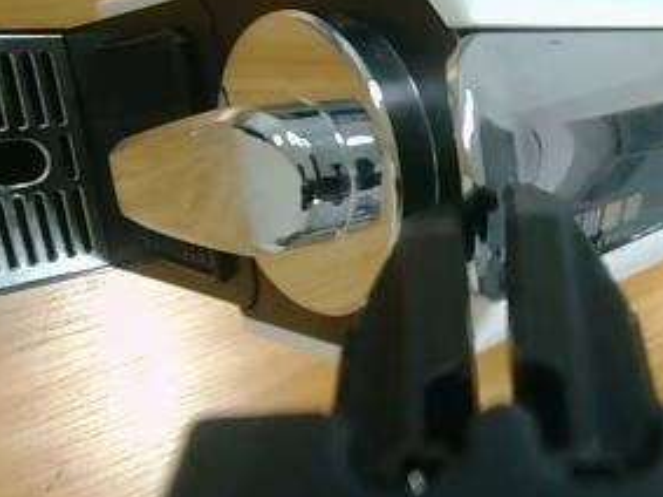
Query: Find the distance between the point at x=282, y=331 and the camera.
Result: 19.9 centimetres.
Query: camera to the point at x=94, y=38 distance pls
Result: 24.3 centimetres.
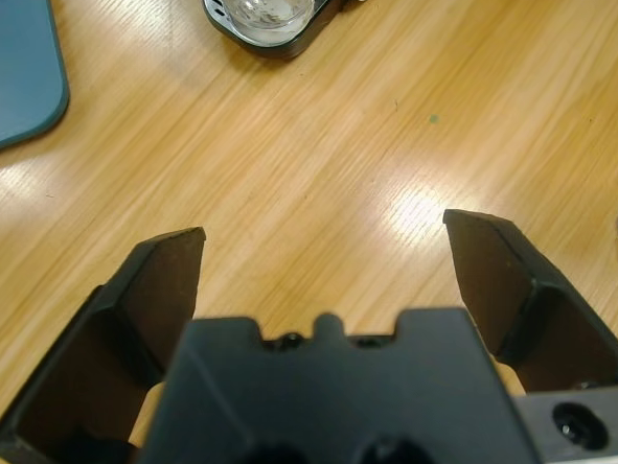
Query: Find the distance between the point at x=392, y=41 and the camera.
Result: 26.5 centimetres.
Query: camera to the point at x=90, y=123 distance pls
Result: 25.2 centimetres.
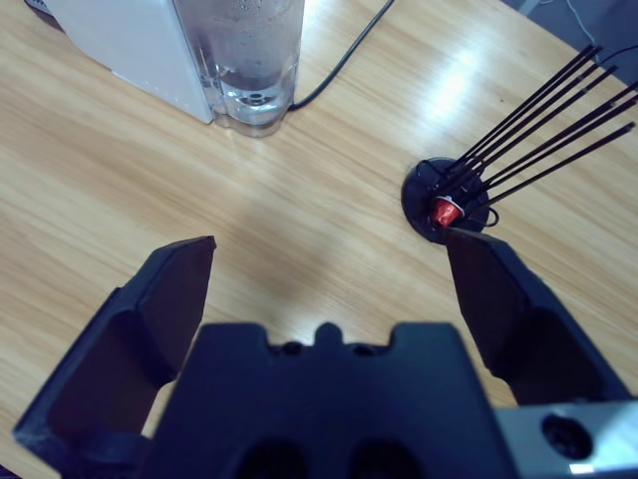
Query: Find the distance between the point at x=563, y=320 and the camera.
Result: 6.6 centimetres.
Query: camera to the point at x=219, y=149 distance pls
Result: 33.0 centimetres.
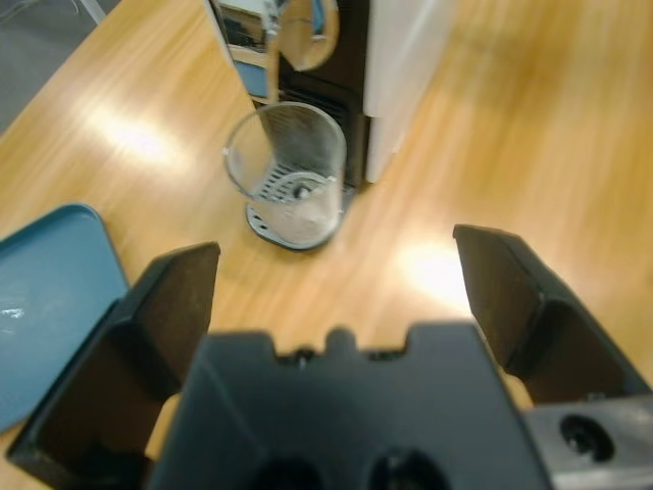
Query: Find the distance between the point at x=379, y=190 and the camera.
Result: 29.5 centimetres.
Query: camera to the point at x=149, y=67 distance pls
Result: 35.1 centimetres.
